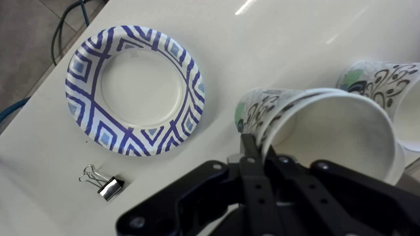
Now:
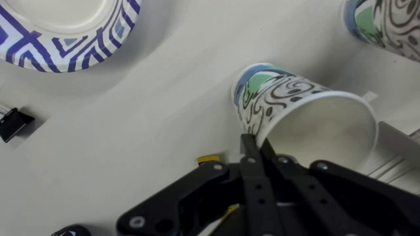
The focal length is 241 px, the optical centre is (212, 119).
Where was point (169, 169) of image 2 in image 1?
hidden
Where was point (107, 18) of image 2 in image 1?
[176, 113]
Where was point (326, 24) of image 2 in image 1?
hidden
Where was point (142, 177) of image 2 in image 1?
hidden
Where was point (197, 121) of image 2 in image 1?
hidden
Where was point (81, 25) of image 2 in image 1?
[160, 119]
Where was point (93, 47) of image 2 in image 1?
[171, 136]
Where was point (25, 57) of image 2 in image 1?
[130, 149]
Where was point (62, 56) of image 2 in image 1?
[151, 144]
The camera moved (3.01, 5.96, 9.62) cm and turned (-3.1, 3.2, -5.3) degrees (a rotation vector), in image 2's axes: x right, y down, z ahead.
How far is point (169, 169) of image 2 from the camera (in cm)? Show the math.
In image 1: hidden, so can't triangulate
Depth ≈ 29.9 cm
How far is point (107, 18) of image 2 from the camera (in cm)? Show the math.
In image 1: (176, 113)
Lens distortion: small
With the camera's turn undone = (176, 113) rotated by (3.1, -3.2, 5.3) degrees = (163, 96)
Shift in y = 96 - 18 = 78 px
Pixels from centre = 96 - 119 = -23 px
Depth = (focal length × move down - pixels from centre × move ahead) / shift = (241 × 5.96 - (-23) × 9.62) / 78 = (1436.36 - (-221.26)) / 78 = 1657.62 / 78 = 21.3 cm
